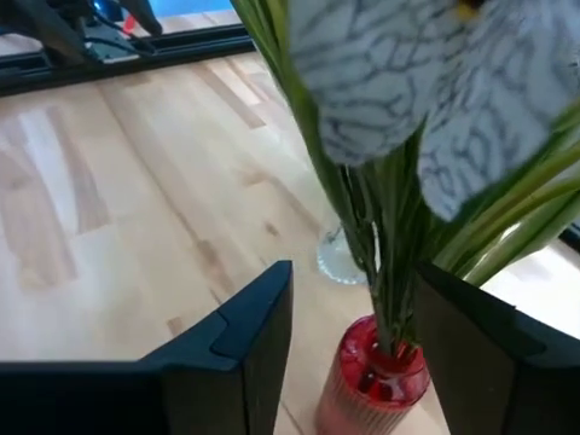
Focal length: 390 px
the red vase at 377,370 distance from viewpoint (centimetres): 18.5
estimated depth of the surface at 555,260 (centimetres): 40.2
the surface at 261,199–the red vase at 377,370 distance (centimetres): 27.8
straight-line distance the surface at 505,358 to the surface at 555,260 (centimetres): 42.6
